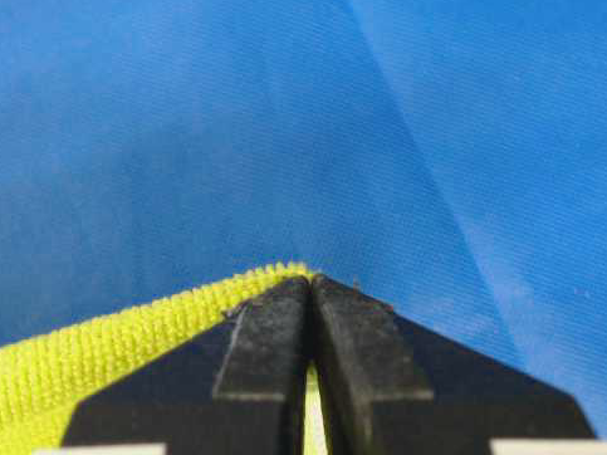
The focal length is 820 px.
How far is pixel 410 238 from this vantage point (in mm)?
254

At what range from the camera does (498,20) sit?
0.885 feet

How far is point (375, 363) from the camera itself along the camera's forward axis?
0.333ft

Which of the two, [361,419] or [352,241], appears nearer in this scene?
[361,419]

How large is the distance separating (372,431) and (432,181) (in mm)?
179

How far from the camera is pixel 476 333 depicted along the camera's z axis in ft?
0.818

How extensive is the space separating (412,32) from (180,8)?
0.075 metres

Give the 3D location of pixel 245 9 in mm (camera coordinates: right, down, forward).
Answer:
(-19, -70, 266)

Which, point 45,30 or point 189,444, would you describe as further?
point 45,30

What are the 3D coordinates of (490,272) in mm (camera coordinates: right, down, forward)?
(58, 14, 254)

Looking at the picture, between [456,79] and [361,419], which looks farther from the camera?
[456,79]

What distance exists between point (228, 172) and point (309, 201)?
2.7 cm

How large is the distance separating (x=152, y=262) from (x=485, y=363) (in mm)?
163

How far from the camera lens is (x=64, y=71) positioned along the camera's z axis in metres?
0.259

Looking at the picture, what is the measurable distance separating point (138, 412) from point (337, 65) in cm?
19.6

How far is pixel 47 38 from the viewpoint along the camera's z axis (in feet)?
0.854

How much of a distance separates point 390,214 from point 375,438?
0.174 meters

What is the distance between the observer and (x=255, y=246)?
9.88 inches

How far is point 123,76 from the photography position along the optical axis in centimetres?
25.9

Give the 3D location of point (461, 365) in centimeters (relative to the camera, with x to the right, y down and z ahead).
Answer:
(1.9, 1.7, 9.9)

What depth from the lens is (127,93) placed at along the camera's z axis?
25.8cm
